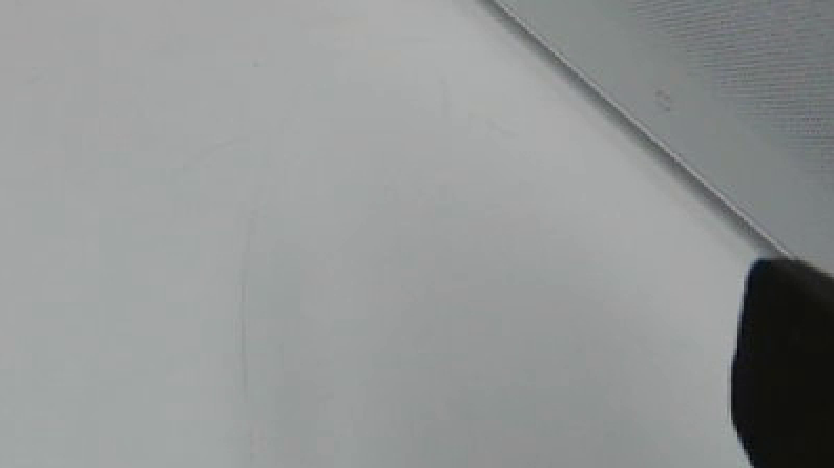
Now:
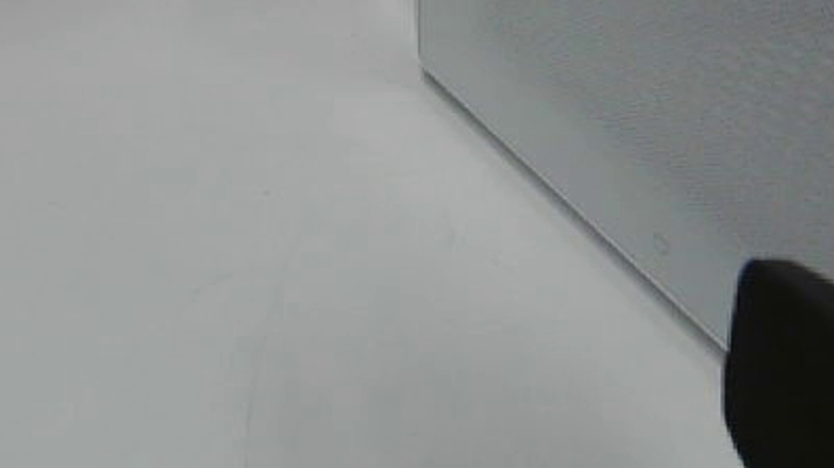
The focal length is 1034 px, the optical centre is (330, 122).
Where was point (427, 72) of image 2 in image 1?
out of view
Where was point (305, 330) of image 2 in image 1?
[301, 202]
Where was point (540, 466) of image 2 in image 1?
[542, 329]
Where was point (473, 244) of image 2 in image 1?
[472, 112]
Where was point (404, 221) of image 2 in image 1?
[400, 91]
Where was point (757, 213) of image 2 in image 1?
[768, 63]
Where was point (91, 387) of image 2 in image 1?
[84, 263]
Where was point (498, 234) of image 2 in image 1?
[498, 101]
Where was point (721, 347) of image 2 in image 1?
[727, 207]
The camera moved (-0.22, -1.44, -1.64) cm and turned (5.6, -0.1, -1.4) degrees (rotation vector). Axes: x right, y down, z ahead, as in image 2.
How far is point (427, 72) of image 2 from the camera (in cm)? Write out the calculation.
Match in image 1: out of view, so can't triangulate
Depth by eye ≈ 57.0 cm
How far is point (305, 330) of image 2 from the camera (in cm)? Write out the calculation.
Match in image 1: (301, 202)
Lens distortion: small
With the camera's turn undone = (301, 202) rotated by (-5.6, 0.1, 1.4) degrees = (299, 304)
Parallax in y = 304 - 330 = -26 px
Pixels from centre = 304 - 122 = 182 px
Depth = (focal length * move down - pixels from centre * move ahead) / parallax = (1034 * (-1.44) - 182 * (-1.64)) / (-26) = (-1488.96 - (-298.48)) / (-26) = -1190.48 / (-26) = 45.8 cm
